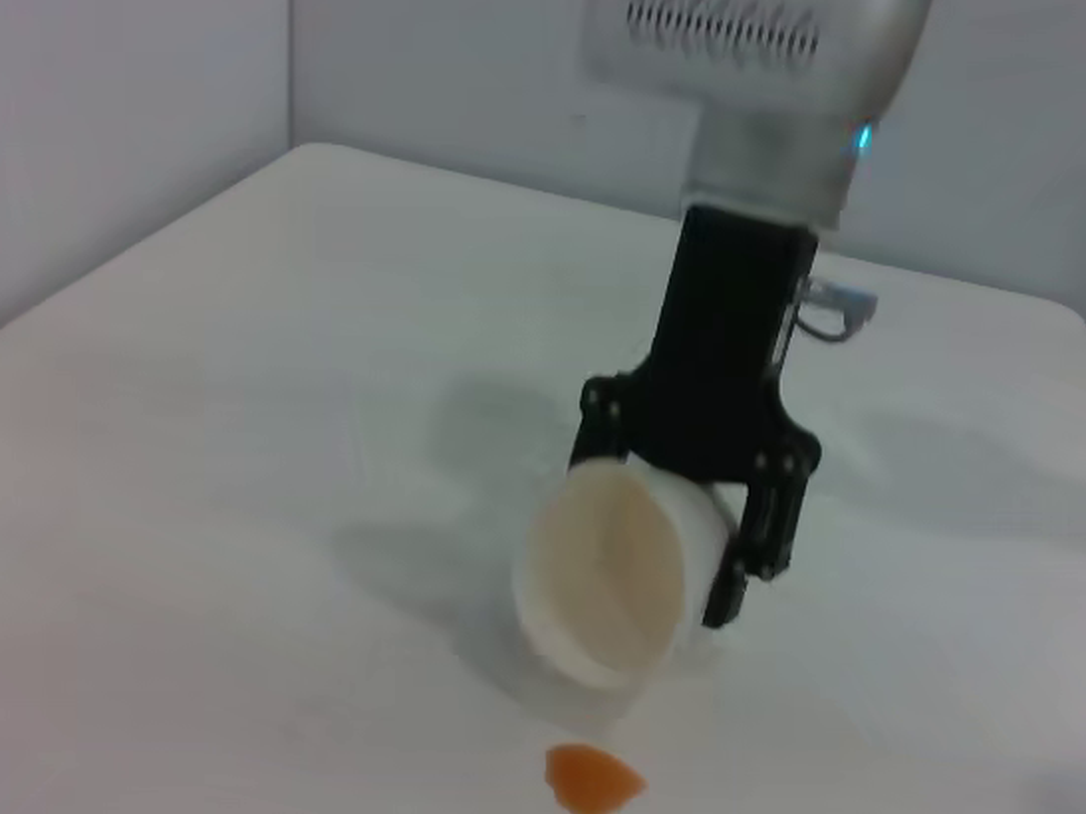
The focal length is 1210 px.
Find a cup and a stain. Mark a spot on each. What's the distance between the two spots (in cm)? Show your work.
Cup: pixel (606, 572), depth: about 43.5 cm
Stain: pixel (590, 781), depth: about 40.7 cm
Gap across the image: about 6.8 cm
Depth gap = 43.5 - 40.7 = 2.8 cm
Total distance = sqrt(gap across the image^2 + depth gap^2) = sqrt(6.8^2 + 2.8^2) = 7.4 cm
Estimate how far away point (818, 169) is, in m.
0.370
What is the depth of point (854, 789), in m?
0.424
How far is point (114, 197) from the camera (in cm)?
70.5
